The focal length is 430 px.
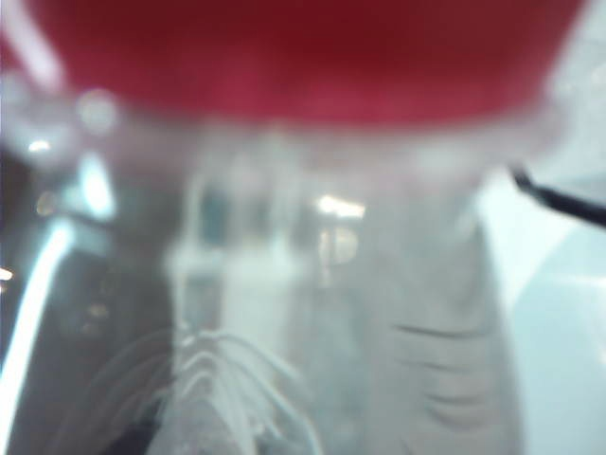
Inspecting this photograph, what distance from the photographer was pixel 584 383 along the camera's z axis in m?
0.159

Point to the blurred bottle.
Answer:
(332, 285)

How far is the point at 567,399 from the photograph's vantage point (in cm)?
16.6

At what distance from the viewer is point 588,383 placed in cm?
15.7

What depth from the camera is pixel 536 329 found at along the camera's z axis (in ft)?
0.572

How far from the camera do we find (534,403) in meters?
0.180

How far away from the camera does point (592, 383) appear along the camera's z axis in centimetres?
15.6

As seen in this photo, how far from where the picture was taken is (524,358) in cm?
18.2

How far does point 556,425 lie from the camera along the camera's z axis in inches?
6.77
